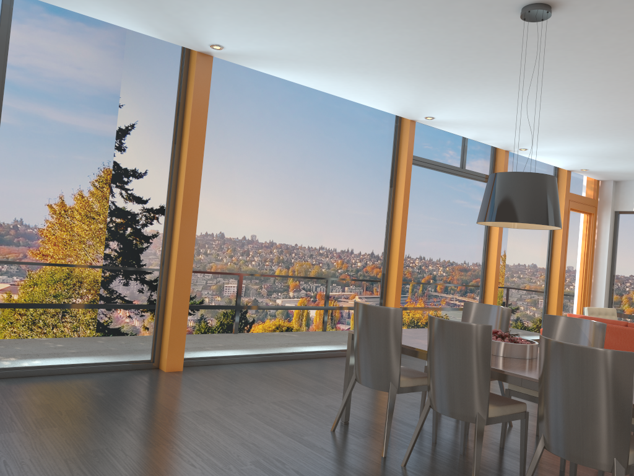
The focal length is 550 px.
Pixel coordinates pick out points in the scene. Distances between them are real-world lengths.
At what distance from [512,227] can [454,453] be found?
1681mm

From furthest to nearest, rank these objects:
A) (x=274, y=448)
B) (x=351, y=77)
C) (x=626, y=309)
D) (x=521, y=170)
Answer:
1. (x=626, y=309)
2. (x=521, y=170)
3. (x=351, y=77)
4. (x=274, y=448)

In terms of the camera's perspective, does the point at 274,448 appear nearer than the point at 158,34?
Yes

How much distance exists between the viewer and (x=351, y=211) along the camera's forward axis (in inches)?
275

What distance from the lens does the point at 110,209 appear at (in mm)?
5129

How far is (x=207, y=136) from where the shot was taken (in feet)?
18.8

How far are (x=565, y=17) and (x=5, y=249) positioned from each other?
4.77 m

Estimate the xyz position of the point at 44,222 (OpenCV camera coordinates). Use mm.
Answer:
(-2373, -96, 4787)

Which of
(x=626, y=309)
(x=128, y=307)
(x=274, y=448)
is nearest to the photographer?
(x=274, y=448)

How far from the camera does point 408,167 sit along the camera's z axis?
288 inches

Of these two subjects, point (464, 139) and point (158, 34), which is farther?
point (464, 139)

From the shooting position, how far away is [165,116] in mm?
5430

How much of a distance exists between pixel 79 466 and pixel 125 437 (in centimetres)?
49

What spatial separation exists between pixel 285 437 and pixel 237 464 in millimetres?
586

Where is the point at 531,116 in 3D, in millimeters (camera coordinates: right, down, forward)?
(2597, -1407, 6646)

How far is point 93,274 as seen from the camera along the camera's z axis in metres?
5.05

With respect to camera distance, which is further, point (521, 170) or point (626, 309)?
point (626, 309)

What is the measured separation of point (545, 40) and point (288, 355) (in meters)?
4.19

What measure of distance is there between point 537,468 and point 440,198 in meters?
4.90

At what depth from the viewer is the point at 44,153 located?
4.77m

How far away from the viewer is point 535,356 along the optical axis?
3.71 metres

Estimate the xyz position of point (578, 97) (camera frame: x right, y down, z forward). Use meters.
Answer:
(2.75, -1.42, 5.76)

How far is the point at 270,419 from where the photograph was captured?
13.6 feet
